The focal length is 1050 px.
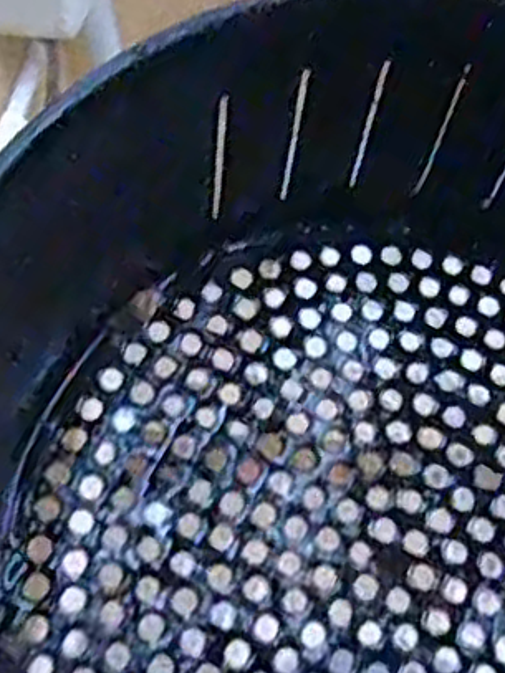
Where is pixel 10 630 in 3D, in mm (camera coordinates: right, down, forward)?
(-50, 61, 238)

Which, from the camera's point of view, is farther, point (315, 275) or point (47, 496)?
point (315, 275)

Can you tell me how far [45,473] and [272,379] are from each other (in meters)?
0.057

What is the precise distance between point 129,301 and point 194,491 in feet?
0.162

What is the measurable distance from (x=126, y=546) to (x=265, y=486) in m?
0.034

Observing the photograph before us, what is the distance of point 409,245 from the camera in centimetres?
27.9

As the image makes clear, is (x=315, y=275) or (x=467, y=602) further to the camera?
(x=315, y=275)

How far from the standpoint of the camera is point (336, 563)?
0.249 m

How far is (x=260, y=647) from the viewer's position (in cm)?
24.1

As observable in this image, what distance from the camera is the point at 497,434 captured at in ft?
0.857

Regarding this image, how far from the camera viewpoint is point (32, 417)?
255mm

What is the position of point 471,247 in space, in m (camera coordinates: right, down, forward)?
(0.059, -0.024, 0.278)

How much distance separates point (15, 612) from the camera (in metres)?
0.240

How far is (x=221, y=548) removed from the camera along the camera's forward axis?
248 millimetres

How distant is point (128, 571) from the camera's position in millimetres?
245

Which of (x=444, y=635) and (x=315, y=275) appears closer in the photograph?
(x=444, y=635)

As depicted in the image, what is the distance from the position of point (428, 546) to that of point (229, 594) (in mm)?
47

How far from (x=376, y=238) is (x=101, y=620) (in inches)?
4.52

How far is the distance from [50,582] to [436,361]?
104 millimetres

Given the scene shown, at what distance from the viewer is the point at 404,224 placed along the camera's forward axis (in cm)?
27.9

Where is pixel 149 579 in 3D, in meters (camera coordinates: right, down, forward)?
(-0.022, 0.053, 0.245)
